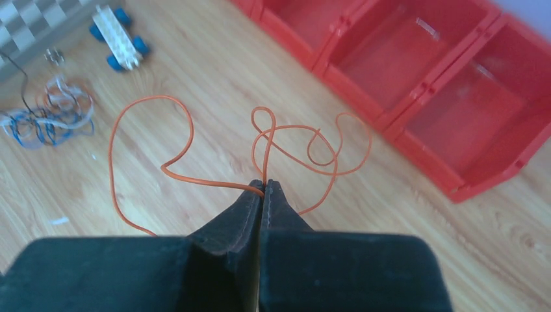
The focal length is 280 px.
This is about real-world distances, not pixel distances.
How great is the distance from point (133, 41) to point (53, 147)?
0.687ft

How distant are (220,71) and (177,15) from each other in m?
0.12

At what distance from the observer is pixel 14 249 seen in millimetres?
413

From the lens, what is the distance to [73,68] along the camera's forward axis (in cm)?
45.2

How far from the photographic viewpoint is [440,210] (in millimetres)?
353

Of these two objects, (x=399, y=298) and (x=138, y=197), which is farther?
(x=138, y=197)

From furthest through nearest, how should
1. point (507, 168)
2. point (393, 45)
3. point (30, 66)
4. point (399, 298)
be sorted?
point (30, 66) → point (393, 45) → point (507, 168) → point (399, 298)

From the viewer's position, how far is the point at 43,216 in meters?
0.42

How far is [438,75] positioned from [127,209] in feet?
1.44

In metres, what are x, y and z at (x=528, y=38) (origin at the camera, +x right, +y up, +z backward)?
(0.279, 0.126, -0.302)

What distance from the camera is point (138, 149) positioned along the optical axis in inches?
16.38

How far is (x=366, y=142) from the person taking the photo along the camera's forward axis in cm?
37.8

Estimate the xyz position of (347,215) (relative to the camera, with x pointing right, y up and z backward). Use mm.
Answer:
(98, -80, -365)

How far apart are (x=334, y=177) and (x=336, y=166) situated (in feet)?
0.05

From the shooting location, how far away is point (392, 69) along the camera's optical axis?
0.39m

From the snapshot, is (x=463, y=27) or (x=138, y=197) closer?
(x=463, y=27)

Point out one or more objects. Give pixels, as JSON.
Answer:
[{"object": "separate long orange wire", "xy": [151, 97]}]

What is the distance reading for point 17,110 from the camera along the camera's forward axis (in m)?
0.45
